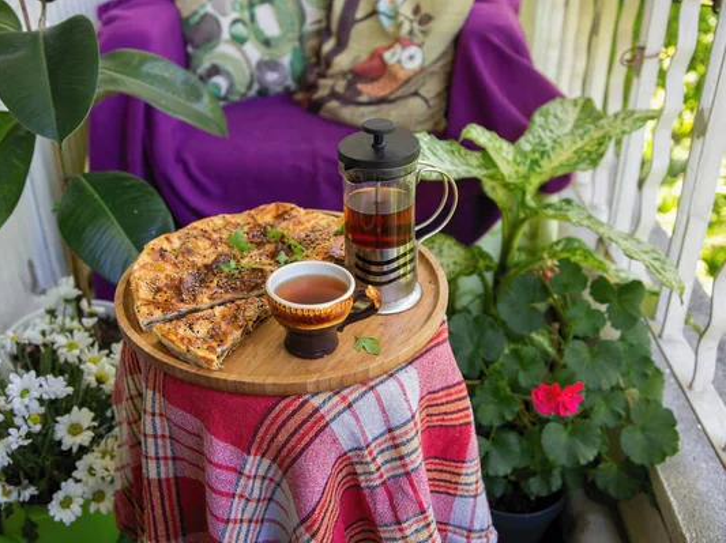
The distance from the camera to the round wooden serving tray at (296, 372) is 1079 millimetres.
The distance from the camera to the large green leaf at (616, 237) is 1387 millimetres.
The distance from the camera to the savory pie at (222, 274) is 1192 millimetres.
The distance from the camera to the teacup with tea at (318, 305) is 1052 millimetres.
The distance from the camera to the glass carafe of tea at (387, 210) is 1130 millimetres.
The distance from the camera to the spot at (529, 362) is 1432 millimetres.
